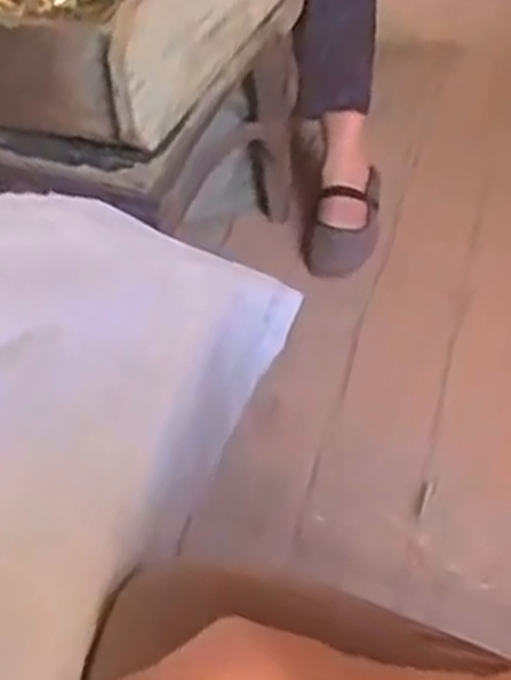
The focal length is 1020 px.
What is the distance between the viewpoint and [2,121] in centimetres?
95.3

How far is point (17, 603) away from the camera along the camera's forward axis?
430 millimetres

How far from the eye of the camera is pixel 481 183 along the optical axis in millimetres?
1518

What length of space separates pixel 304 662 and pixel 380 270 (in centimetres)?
120.8

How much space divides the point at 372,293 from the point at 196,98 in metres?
0.505

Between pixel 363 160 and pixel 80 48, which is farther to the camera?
pixel 363 160

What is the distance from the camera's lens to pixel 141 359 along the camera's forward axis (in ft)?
1.723

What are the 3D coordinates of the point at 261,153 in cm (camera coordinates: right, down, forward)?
(0.9, -25.7, 138.7)

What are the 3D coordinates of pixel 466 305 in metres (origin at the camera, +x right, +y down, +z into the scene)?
(0.295, -0.050, 1.463)

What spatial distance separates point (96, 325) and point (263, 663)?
30.7 centimetres

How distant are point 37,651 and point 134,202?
0.574 m

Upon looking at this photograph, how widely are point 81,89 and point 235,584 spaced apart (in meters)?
0.595

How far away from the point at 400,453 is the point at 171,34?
0.615 metres

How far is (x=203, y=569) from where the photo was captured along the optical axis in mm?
417

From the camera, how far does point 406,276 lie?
4.758 ft

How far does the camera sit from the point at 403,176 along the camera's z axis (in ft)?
4.843

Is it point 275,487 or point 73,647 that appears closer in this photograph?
point 73,647

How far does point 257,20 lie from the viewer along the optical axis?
1.141 metres

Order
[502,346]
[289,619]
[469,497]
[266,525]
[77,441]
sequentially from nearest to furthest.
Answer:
[289,619] → [77,441] → [266,525] → [469,497] → [502,346]

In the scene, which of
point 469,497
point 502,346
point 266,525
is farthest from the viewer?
point 502,346

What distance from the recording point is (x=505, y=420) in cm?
139.9

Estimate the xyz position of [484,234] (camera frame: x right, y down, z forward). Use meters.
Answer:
(0.332, -0.156, 1.507)

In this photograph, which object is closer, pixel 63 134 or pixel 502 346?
pixel 63 134
